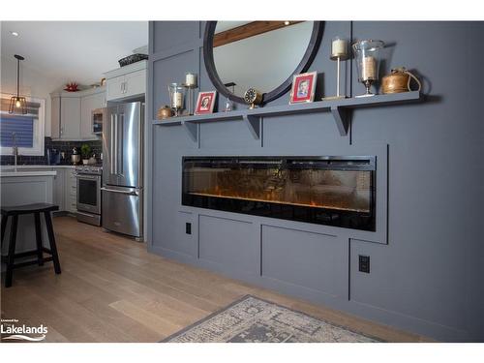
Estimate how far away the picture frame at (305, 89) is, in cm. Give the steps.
Endpoints: (304, 72), (304, 102)
True size ≈ 21.7 cm
Apparent size = 102 − 72 = 30 px
Focal length ≈ 340 px
Distance = focal length × true size ÷ apparent size = 340 × 21.7 ÷ 30 = 245.9 cm
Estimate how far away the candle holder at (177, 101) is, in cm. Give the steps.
Endpoints: (176, 82), (176, 116)
True size ≈ 32.8 cm
Apparent size = 116 − 82 = 34 px
Distance = focal length × true size ÷ apparent size = 340 × 32.8 ÷ 34 = 328.0 cm
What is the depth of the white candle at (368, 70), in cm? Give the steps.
Endpoints: (369, 56), (369, 80)
True size ≈ 14.9 cm
Apparent size = 80 − 56 = 24 px
Distance = focal length × true size ÷ apparent size = 340 × 14.9 ÷ 24 = 211.1 cm
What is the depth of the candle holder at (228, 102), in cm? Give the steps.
Endpoints: (230, 82), (230, 111)
True size ≈ 25.6 cm
Apparent size = 111 − 82 = 29 px
Distance = focal length × true size ÷ apparent size = 340 × 25.6 ÷ 29 = 300.1 cm
